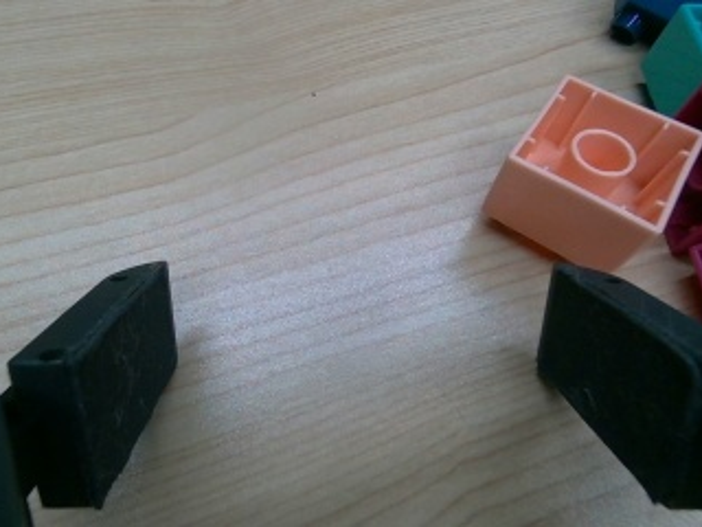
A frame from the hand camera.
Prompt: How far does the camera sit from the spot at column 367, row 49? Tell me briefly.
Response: That's 15.1 cm.

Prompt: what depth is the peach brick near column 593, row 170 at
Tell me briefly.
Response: Looks like 10.3 cm.

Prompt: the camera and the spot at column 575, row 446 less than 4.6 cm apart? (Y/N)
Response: N

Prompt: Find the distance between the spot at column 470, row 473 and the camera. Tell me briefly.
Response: About 9.4 cm.

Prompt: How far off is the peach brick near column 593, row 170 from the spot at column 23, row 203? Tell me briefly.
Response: Estimated: 13.5 cm.

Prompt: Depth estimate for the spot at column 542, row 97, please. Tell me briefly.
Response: Somewhere near 14.6 cm.

